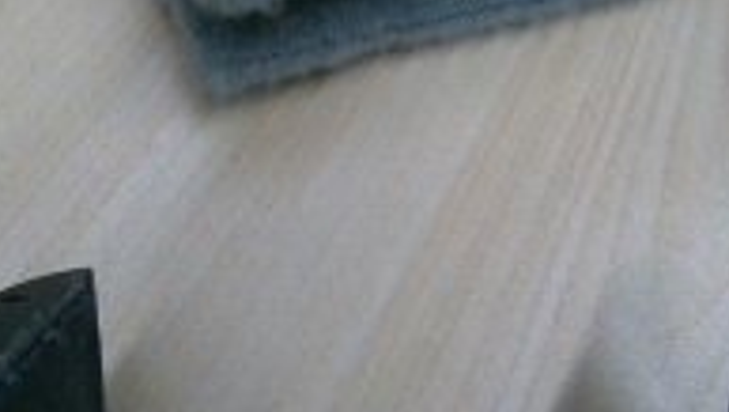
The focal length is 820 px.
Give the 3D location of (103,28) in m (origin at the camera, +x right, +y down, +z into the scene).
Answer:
(-0.041, -0.028, 0.129)

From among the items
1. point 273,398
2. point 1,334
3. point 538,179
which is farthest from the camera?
point 538,179

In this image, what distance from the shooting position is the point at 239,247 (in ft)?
0.380

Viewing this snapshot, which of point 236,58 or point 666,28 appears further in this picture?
point 666,28

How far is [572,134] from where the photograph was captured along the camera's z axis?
131 mm

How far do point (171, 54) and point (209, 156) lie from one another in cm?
1.9

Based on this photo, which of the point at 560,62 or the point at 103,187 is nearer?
the point at 103,187

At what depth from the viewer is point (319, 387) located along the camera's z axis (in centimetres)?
10.8

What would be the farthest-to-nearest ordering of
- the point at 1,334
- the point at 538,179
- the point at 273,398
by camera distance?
the point at 538,179, the point at 273,398, the point at 1,334

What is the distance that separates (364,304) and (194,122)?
3.8 cm

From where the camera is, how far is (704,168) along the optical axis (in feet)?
0.432

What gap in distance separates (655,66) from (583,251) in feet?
0.126

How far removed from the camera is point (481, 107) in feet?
0.431

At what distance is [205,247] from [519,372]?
4.7 cm

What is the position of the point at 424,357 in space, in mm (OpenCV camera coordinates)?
(8, 21, 112)

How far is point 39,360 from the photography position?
0.072 metres

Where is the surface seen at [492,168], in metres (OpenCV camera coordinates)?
(0.020, -0.006, 0.127)

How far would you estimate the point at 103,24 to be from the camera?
0.425 ft

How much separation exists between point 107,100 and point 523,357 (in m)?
0.072

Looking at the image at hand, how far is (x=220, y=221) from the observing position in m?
0.117

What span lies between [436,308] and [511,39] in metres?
0.050

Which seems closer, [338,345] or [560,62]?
[338,345]

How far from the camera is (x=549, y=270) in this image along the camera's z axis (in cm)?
12.0
